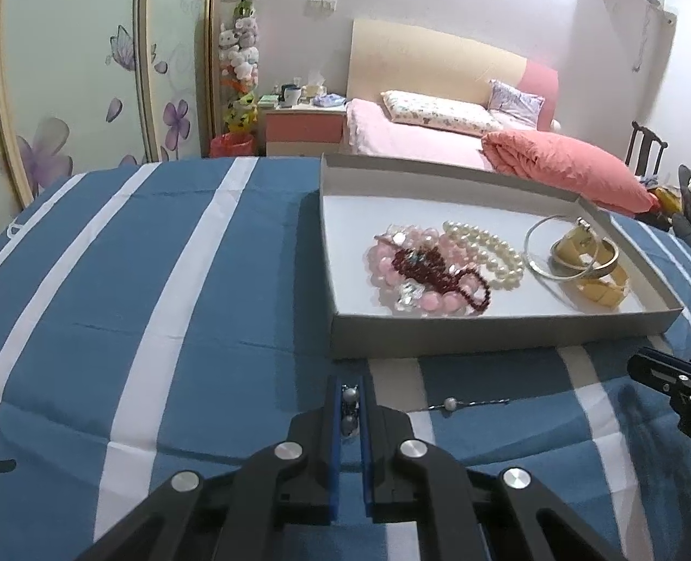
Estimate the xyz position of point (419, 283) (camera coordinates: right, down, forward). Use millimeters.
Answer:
(47, 2, 208)

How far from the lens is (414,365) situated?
0.569ft

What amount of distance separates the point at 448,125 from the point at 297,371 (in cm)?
178.8

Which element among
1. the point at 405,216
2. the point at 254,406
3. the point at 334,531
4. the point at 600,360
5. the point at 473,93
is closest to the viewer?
the point at 334,531

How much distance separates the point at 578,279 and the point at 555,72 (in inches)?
97.12

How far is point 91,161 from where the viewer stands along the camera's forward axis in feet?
2.715

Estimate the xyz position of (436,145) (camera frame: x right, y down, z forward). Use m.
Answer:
(0.405, -0.614, 1.389)

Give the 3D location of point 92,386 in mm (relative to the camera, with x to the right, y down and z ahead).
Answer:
(-141, 56, 139)

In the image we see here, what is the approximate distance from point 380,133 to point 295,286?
1.409 metres

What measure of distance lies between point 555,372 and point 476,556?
0.176 meters

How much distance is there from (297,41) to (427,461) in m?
2.238

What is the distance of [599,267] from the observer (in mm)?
215

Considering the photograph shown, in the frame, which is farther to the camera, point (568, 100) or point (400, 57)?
point (568, 100)

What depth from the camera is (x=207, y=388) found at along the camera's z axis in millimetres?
151

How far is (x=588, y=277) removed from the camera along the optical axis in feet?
0.734

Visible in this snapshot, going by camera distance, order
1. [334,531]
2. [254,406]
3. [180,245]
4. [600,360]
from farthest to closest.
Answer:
[180,245] → [600,360] → [254,406] → [334,531]

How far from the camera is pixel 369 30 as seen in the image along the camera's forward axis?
1.605m

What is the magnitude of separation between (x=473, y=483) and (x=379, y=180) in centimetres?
28.9

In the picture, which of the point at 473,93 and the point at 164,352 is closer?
the point at 164,352

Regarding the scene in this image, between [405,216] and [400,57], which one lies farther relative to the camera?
[400,57]

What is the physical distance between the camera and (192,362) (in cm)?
16.2

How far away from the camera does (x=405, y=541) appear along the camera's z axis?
4.10 inches

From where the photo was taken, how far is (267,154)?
72.03 inches
